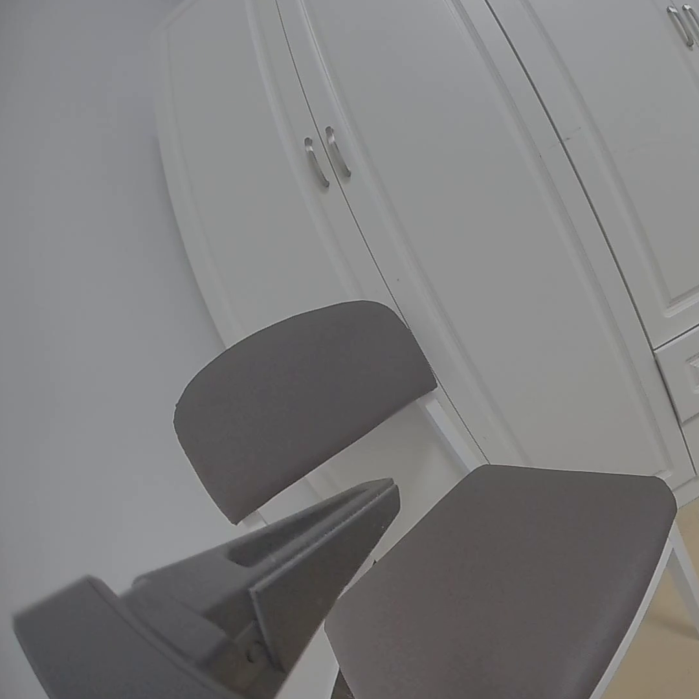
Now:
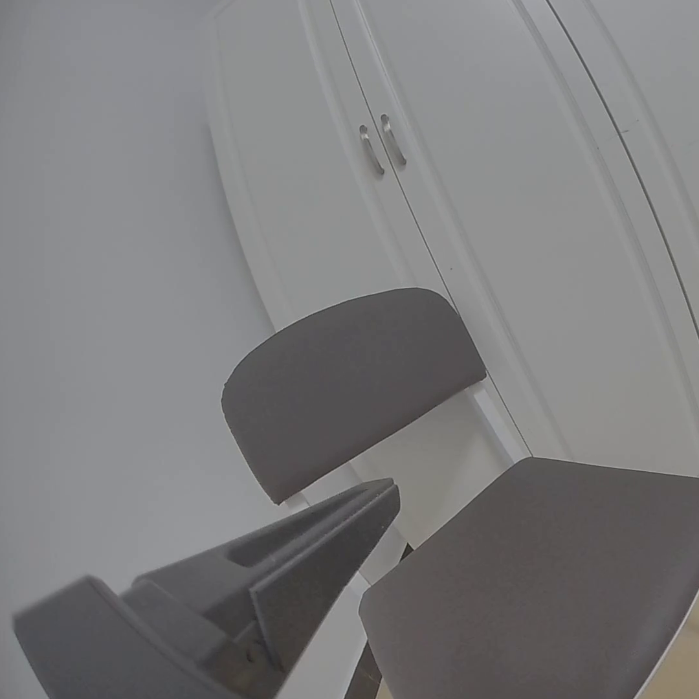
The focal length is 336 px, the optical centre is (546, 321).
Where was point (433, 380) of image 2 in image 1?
[383, 393]
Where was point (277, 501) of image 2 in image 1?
[235, 520]
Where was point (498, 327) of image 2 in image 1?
[447, 336]
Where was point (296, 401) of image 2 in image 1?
[246, 419]
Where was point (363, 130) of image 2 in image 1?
[308, 142]
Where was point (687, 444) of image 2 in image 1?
[642, 443]
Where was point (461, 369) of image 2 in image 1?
[412, 380]
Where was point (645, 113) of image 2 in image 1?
[587, 120]
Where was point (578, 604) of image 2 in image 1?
[532, 606]
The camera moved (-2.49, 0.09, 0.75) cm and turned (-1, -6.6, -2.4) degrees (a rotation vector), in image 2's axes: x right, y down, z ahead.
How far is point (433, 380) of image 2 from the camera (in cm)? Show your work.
In image 1: (383, 393)
Lens distortion: too large to triangulate
Depth by eye ~ 50.8 cm
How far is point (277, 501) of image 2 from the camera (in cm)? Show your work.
In image 1: (235, 520)
Lens distortion: too large to triangulate
Depth by eye ~ 33.0 cm
